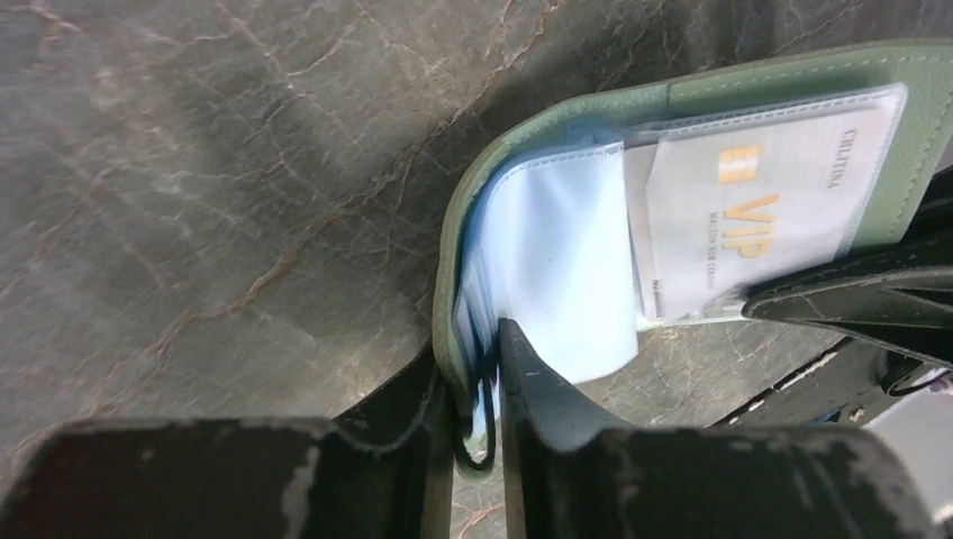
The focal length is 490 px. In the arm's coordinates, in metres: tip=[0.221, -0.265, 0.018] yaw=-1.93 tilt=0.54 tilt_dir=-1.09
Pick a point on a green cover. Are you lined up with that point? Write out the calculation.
Green cover: at (911, 62)
Spot straight below the gripper: (463, 311)
Offset right in the picture ≈ 0.072 m
Offset up in the picture ≈ 0.077 m
Picture right, in the arm's axes = (cos(yaw), sin(yaw)) = (cos(-1.93), sin(-1.93)) = (-0.352, -0.936)
Picture up, in the arm's axes = (-sin(yaw), cos(yaw)) = (0.936, -0.352)
Move = offset right × picture right + offset up × picture up = 0.072 × (-0.352, -0.936) + 0.077 × (0.936, -0.352) = (0.047, -0.094) m
Goal = tip + move = (0.221, -0.265) + (0.047, -0.094) = (0.268, -0.359) m
Length of the move = √(0.047² + (-0.094)²) = 0.105 m
Lined up (within 0.02 m)? 0.105 ≥ 0.02, so no
